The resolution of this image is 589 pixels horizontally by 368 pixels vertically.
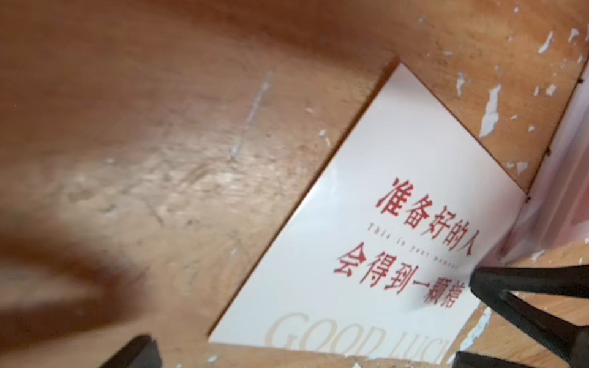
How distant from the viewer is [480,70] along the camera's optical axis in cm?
12.5

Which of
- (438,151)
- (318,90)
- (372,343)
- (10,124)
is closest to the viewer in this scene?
(10,124)

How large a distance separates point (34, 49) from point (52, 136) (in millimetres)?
15

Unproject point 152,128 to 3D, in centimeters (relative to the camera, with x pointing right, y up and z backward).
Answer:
(-2.8, 1.1, -9.0)

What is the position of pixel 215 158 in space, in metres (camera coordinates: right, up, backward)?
(-0.017, 0.006, -0.100)

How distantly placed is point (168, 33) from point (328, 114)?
4.3cm

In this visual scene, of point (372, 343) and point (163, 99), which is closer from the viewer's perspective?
point (163, 99)

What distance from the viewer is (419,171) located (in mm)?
136

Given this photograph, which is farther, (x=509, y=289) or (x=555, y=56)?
(x=509, y=289)

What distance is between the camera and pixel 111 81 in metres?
0.082

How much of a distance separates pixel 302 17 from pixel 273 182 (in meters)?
0.041

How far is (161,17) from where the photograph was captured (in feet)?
0.260

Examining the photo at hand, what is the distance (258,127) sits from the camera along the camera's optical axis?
101 mm

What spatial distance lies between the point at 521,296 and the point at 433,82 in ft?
0.589

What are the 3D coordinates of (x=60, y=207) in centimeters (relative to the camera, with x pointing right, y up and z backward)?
(-4.5, -0.3, -9.1)

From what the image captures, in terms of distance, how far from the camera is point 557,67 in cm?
14.5

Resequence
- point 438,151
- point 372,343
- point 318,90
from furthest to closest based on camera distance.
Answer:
point 372,343, point 438,151, point 318,90

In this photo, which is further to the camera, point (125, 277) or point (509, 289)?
point (509, 289)

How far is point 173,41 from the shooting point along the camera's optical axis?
0.082 metres

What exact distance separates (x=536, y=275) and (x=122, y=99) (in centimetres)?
17.2

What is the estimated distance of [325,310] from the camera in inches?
5.93

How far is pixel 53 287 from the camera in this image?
10.0cm
